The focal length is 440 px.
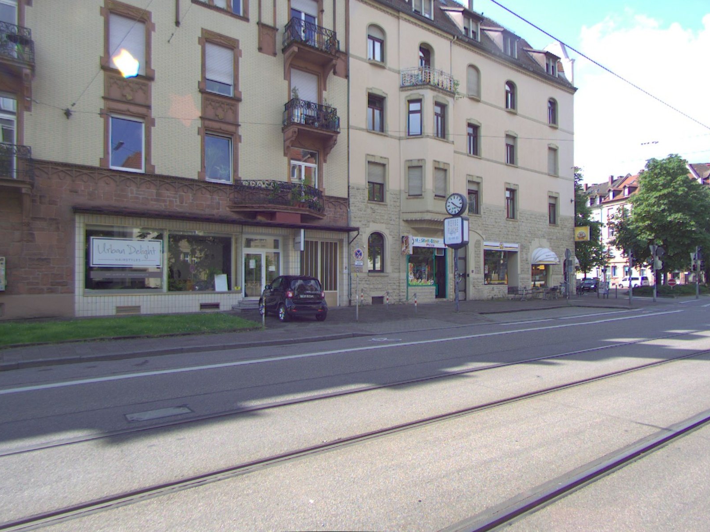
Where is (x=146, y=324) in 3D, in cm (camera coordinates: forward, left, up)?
(1121, 548, -148)

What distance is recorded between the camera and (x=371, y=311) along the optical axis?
17.8m

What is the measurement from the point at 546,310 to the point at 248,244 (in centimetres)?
1539

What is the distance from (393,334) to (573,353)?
187 inches

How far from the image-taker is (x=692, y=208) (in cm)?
4441

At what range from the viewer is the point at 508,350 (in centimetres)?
917

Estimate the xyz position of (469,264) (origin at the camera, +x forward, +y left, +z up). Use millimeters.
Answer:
(26816, -6923, 93)

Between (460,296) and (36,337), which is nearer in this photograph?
(36,337)

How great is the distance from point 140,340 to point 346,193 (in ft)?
44.1

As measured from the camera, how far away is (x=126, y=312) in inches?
595

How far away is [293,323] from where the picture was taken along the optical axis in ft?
43.3

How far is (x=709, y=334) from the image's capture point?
11.7m

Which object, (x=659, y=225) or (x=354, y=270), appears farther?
(x=659, y=225)

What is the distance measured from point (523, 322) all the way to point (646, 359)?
7.56 m

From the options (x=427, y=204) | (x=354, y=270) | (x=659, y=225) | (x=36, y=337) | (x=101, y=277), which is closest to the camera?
(x=36, y=337)

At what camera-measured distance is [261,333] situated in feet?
38.1

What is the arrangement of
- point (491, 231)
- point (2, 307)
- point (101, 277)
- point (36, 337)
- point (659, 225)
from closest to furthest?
point (36, 337) → point (2, 307) → point (101, 277) → point (491, 231) → point (659, 225)

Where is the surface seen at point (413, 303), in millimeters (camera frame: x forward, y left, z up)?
(21490, -2855, -1766)

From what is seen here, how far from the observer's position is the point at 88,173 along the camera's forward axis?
14.8 metres

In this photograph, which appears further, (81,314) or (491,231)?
(491,231)

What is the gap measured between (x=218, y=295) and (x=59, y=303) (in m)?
5.45

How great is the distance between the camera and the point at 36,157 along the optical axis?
13.9m

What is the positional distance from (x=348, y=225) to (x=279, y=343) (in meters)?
10.8
